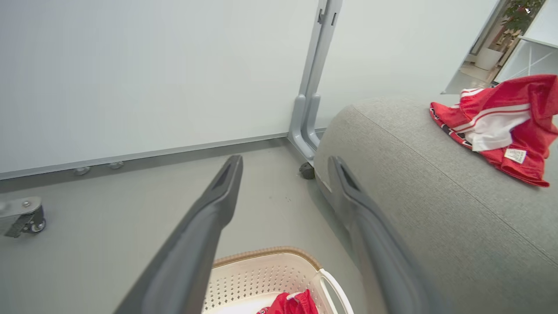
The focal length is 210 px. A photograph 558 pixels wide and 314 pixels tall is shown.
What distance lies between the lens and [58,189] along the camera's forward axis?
0.559 metres

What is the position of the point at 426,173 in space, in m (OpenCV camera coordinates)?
(0.254, 0.039, 0.365)

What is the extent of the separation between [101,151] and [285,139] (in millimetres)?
626

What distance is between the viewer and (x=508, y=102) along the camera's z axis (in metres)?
0.335

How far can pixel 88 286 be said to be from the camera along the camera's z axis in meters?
0.404

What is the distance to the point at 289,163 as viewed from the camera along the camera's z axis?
0.803 metres

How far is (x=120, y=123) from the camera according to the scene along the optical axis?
540 mm

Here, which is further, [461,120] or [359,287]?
[359,287]

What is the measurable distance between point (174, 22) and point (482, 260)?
0.707 metres

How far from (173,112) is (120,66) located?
6.20 inches

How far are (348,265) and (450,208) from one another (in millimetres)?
299

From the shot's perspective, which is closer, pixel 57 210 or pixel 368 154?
pixel 368 154

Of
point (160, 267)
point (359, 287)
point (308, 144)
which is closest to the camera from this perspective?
point (160, 267)

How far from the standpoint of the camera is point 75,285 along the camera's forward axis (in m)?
0.401

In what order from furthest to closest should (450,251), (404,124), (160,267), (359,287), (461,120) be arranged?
(359,287), (404,124), (461,120), (450,251), (160,267)

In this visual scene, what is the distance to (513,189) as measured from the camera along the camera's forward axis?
0.307m

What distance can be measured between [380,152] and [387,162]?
0.025 meters

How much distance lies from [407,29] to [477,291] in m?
0.849

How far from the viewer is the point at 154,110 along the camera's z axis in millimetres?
561

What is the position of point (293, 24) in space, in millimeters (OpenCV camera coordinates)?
(39, -353, 593)

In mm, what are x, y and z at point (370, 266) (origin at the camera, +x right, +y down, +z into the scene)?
(27, 34, 62)

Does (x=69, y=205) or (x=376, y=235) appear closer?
(x=376, y=235)

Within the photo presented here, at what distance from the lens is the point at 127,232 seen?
504 mm
